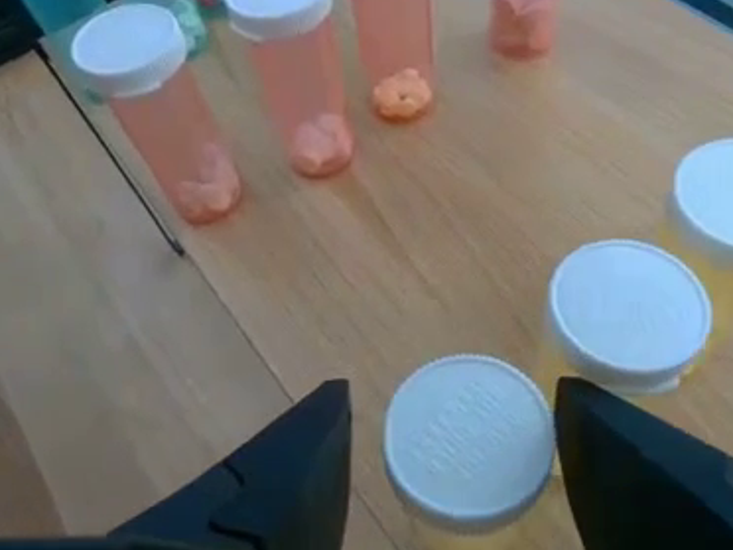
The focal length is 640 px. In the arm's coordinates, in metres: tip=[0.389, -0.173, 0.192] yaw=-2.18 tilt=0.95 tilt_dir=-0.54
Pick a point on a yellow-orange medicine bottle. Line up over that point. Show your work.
Yellow-orange medicine bottle: at (629, 314)
Going straight down, the gripper lands at: (463, 403)
Error right in the image ≈ 0.028 m
Error up in the image ≈ 0.010 m
Image right, in the arm's axes = (cos(yaw), sin(yaw)) = (cos(-2.18), sin(-2.18)) = (-0.572, -0.820)
Image up, in the arm's axes = (-sin(yaw), cos(yaw)) = (0.820, -0.572)
Move = error right × image right + error up × image up = 0.028 × (-0.572, -0.820) + 0.010 × (0.820, -0.572) = (-0.008, -0.029) m
Goal = tip + move = (0.389, -0.173) + (-0.008, -0.029) = (0.381, -0.202) m
Distance to move = √((-0.008)² + (-0.029)²) = 0.030 m
Already lined up (within 0.02 m)? 0.030 ≥ 0.02, so no
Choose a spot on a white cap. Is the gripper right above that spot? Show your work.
White cap: at (471, 442)
Going straight down, the gripper lands at: (463, 403)
Error right in the image ≈ 0.001 m
Error up in the image ≈ -0.009 m
Image right, in the arm's axes = (cos(yaw), sin(yaw)) = (cos(-2.18), sin(-2.18)) = (-0.572, -0.820)
Image up, in the arm's axes = (-sin(yaw), cos(yaw)) = (0.820, -0.572)
Move = error right × image right + error up × image up = 0.001 × (-0.572, -0.820) + (-0.009) × (0.820, -0.572) = (-0.008, 0.004) m
Goal = tip + move = (0.389, -0.173) + (-0.008, 0.004) = (0.381, -0.169) m
Distance to move = √((-0.008)² + 0.004²) = 0.009 m
Lined up (within 0.02 m)? 0.009 < 0.02, so yes
